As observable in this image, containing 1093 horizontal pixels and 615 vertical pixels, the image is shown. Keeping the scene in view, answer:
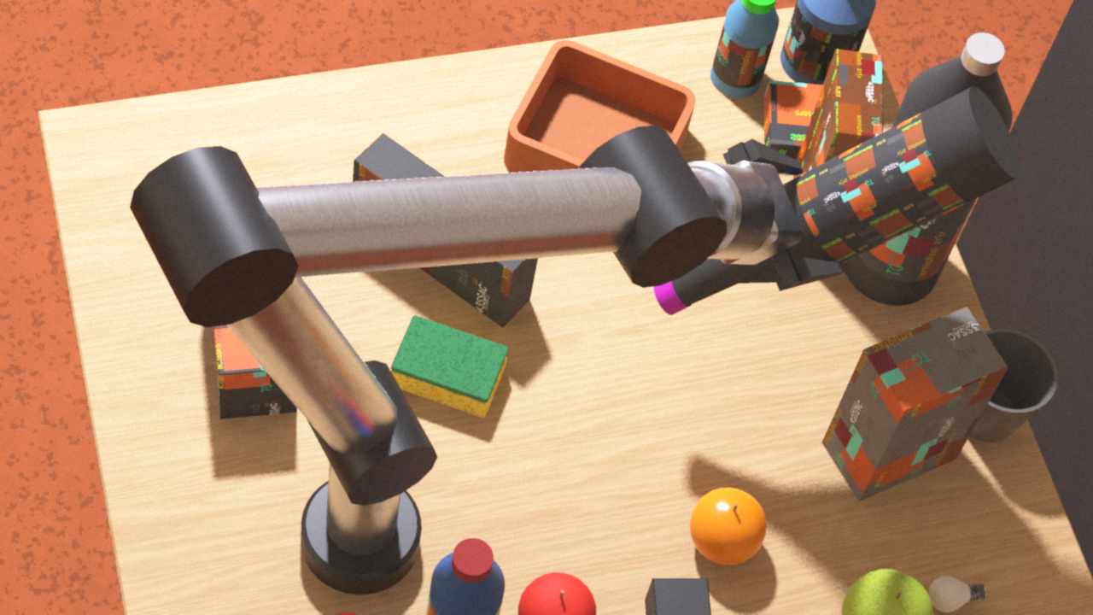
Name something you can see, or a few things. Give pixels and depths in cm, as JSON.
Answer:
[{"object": "tray", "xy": [589, 108], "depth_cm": 204.5}]

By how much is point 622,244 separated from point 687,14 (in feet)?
5.15

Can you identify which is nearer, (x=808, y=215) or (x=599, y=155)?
(x=599, y=155)

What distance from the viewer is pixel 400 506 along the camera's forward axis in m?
1.78

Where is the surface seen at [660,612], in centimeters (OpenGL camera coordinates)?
(8.9, -23.8, -174.5)

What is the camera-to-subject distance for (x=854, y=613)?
1756mm

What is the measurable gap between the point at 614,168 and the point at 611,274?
0.51m

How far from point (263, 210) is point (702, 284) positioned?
548mm

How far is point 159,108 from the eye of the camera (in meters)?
2.00

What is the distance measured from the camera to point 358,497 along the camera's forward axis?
5.327 ft

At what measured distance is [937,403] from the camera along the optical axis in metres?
1.75

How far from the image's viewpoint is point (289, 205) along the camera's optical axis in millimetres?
1317

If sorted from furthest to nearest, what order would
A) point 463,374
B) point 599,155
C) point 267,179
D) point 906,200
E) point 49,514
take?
point 49,514 → point 267,179 → point 463,374 → point 906,200 → point 599,155

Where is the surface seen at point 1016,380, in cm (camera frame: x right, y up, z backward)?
(40.2, -6.2, -191.3)

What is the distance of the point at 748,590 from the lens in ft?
5.95

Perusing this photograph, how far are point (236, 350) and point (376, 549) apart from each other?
197 mm

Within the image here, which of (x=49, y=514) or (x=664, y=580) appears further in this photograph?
(x=49, y=514)

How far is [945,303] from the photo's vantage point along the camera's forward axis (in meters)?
1.98
